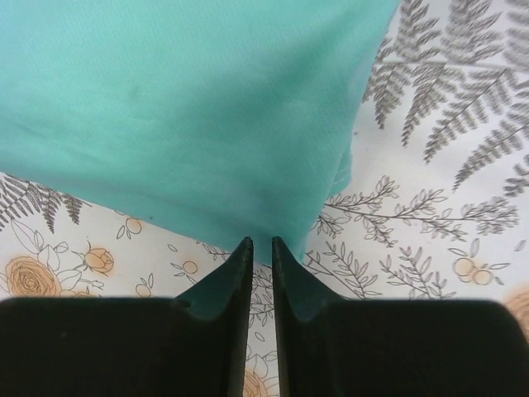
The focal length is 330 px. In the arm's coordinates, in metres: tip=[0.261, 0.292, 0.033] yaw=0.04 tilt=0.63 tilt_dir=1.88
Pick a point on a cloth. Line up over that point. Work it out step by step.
Cloth: at (197, 117)
Where the gripper would land: (265, 237)
Offset right in the image ≈ -0.026 m
Offset up in the image ≈ 0.056 m
Image right, in the arm's axes = (cos(yaw), sin(yaw)) = (cos(0.04), sin(0.04)) = (0.999, 0.040)
Image up, in the arm's axes = (-sin(yaw), cos(yaw)) = (-0.040, 0.999)
Move = offset right × image right + offset up × image up = -0.026 × (0.999, 0.040) + 0.056 × (-0.040, 0.999) = (-0.028, 0.055) m
New position = tip + move = (0.261, 0.292) + (-0.028, 0.055) = (0.233, 0.347) m
Length of the move = √((-0.028)² + 0.055²) = 0.062 m
Lined up to begin with (within 0.02 m)? 0.062 ≥ 0.02, so no
